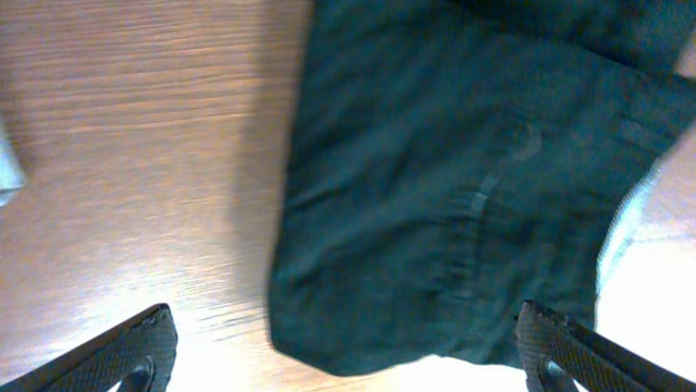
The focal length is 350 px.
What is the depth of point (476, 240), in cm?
25.8
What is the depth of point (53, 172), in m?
0.23
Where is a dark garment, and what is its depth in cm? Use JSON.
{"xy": [492, 113], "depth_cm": 23.9}
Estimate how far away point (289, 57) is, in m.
0.23
